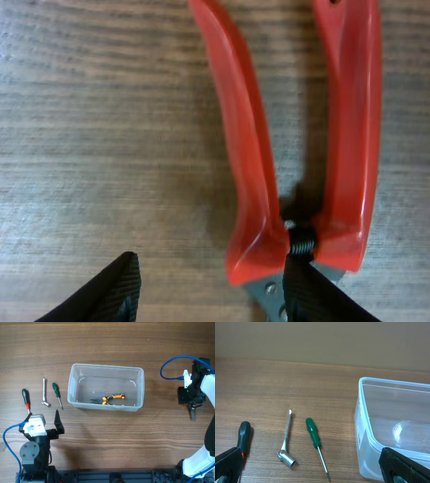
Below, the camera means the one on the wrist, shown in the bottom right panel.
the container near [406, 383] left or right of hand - Right.
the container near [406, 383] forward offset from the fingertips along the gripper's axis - 21.4 cm.
